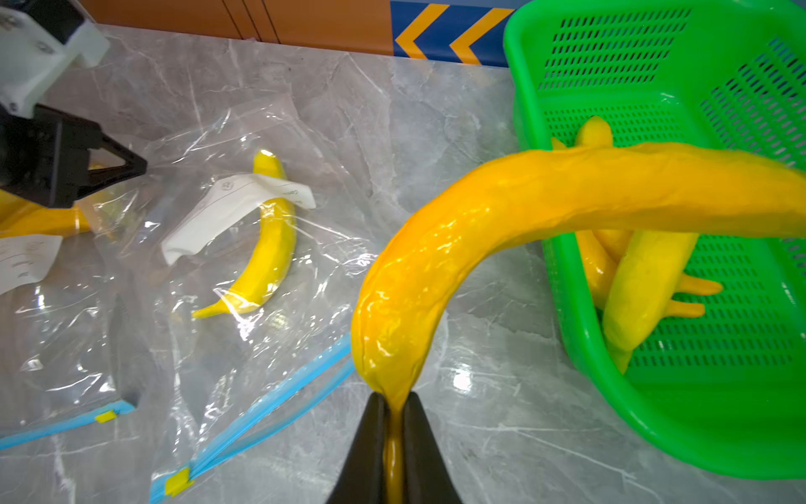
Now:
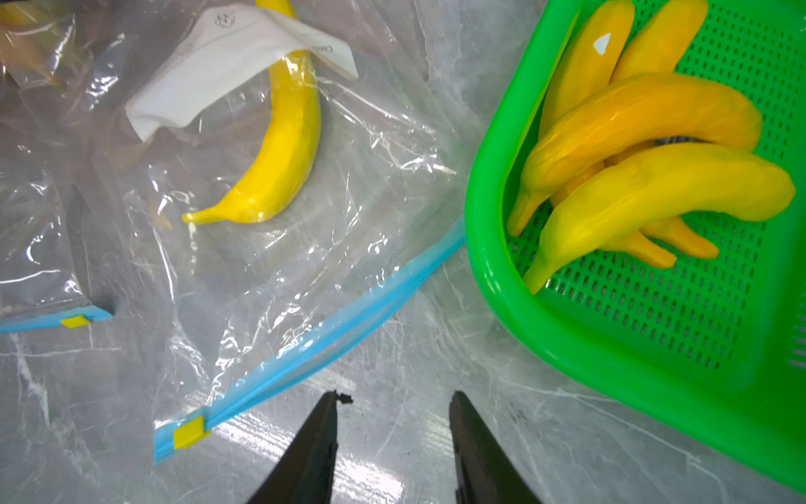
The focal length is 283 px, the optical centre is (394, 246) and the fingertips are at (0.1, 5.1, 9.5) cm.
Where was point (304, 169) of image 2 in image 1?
[282, 269]
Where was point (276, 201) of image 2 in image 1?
[260, 295]
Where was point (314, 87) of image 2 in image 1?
[282, 219]
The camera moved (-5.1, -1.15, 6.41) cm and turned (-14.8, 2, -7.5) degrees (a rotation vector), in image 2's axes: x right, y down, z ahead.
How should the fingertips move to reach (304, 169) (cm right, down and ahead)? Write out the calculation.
Same point in image 1: (282, 269)
Lens distortion: small
With the camera's turn undone = (282, 269) rotated by (14.8, -2, 7.5) degrees = (271, 179)
Shift in x = 271 − 304 = -33 px
Pixels from centre = 271 − 394 = -123 px
Depth = (focal length × move right − pixels from centre × move ahead) / shift = (283 × (-5.1) − (-123) × 6.41) / (-33) = (-1443.3 − (-788.43)) / (-33) = -654.87 / (-33) = 19.8 cm
Right of the camera ≈ -6.3 cm
Down from the camera ≈ -5.0 cm
From the fingertips = (right, down, depth) − fingertips = (-6.3, -5.0, 19.8) − (0.1, 5.1, 9.5) = (-6.4, -10.1, 10.3) cm
Would the fingertips close on that exact spot? no
